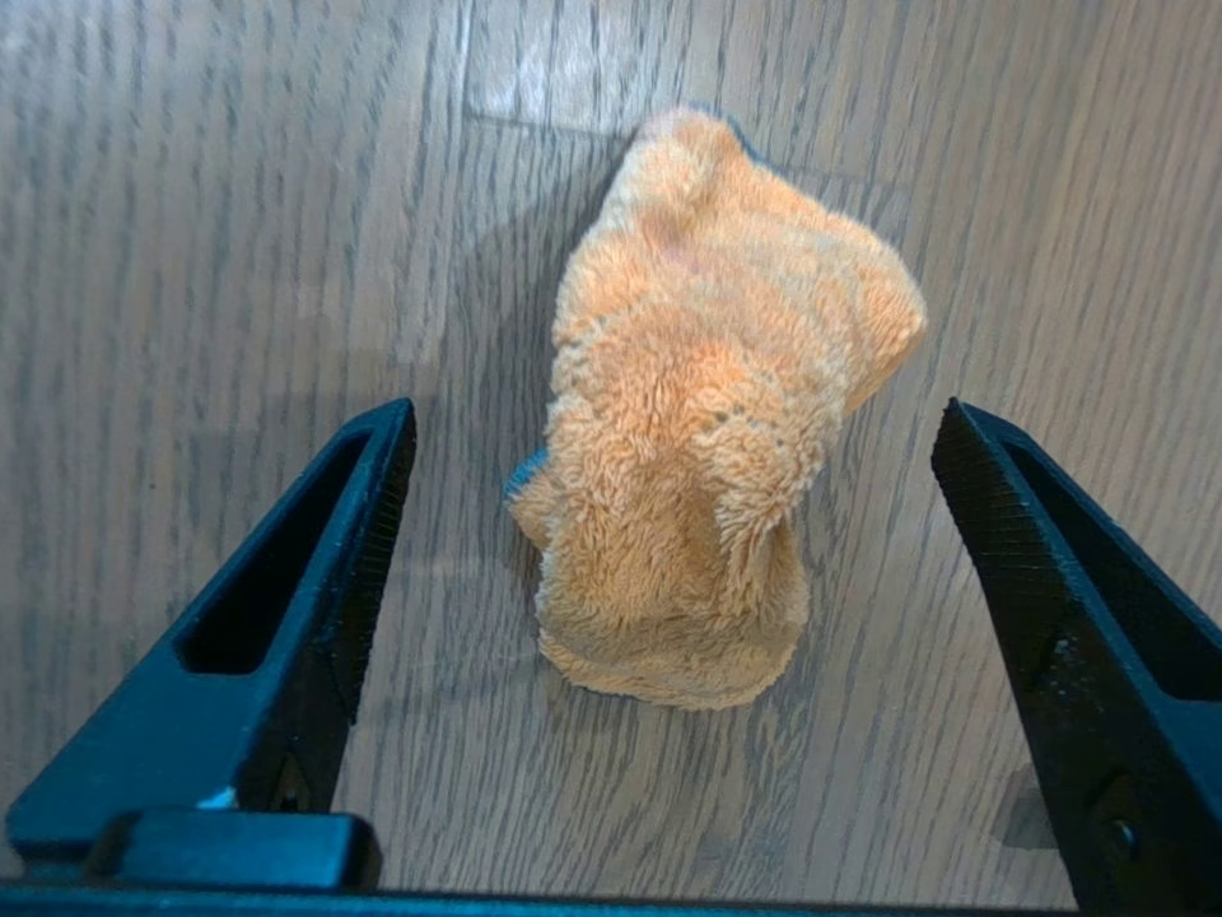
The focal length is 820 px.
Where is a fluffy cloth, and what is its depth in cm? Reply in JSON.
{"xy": [709, 419], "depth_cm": 16.7}
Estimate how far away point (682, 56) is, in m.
0.228
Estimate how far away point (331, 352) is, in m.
0.220
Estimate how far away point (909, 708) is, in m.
0.287
